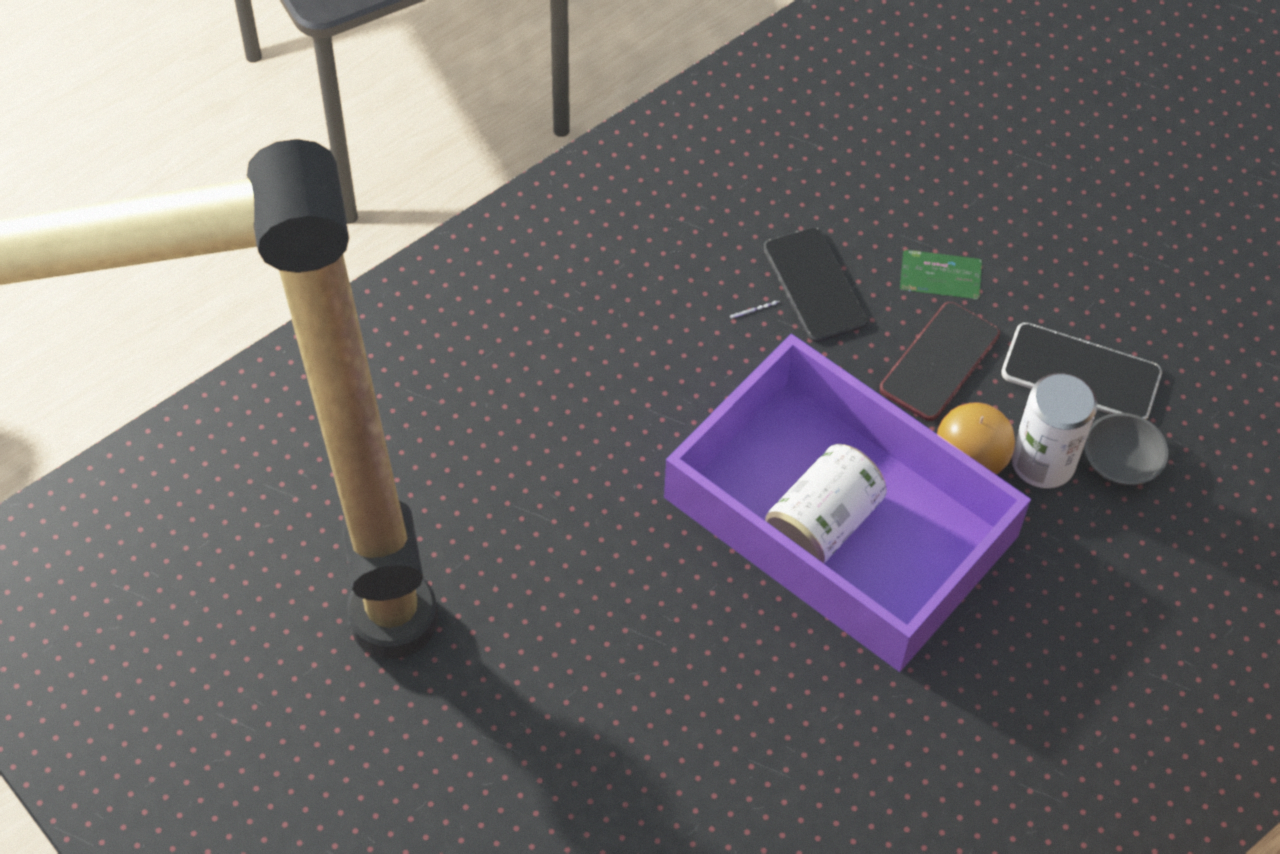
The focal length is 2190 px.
Input: What's the straight distance from the surface at x=1069, y=281 over to the can located at x=1054, y=430? No need to be exact. Tell me briefly.
Output: Best guess: 1 foot.
Input: What's the depth to the can located at x=1054, y=430? No need to be exact. Tell me briefly.
Output: Approximately 7 feet.
Input: Who's farther from the camera here, the phone located at x=1086, y=361 or the surface at x=298, y=114? Tell me briefly.
Output: the surface at x=298, y=114
Input: Looking at this photo, what's the depth of the card located at x=941, y=274? No need to be exact. Tell me briefly.
Output: Approximately 8 feet.
